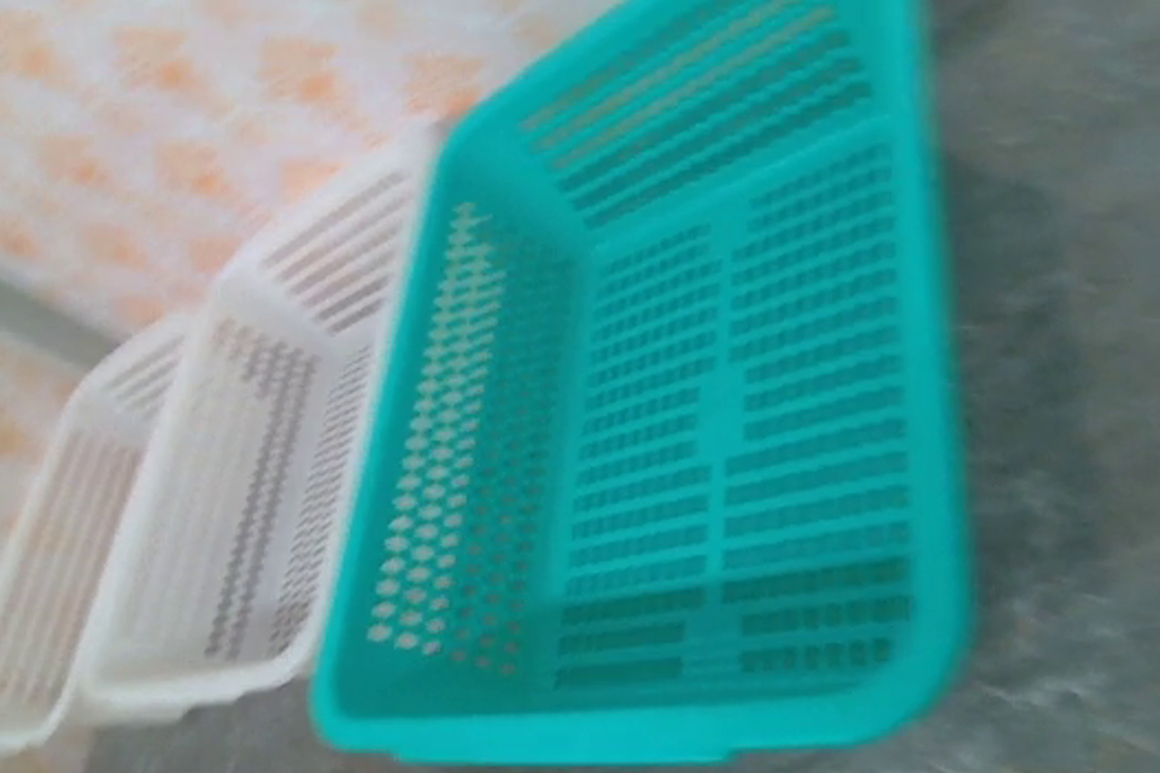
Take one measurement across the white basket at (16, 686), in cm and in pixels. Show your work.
Real size ≈ 35.4 cm
Edge pixels: (13, 750), (168, 317)
Size in pixels = √((168 − 13)² + (750 − 317)²) = 460 px
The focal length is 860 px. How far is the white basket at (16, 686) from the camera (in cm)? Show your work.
Depth = focal length × real size ÷ size in pixels = 860 × 35.4 ÷ 460 = 66.2 cm
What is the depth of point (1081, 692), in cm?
26.9
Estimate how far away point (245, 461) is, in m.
0.634
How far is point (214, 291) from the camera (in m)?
0.655
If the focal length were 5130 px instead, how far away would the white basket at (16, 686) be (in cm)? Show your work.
Depth = focal length × real size ÷ size in pixels = 5130 × 35.4 ÷ 460 = 394.8 cm
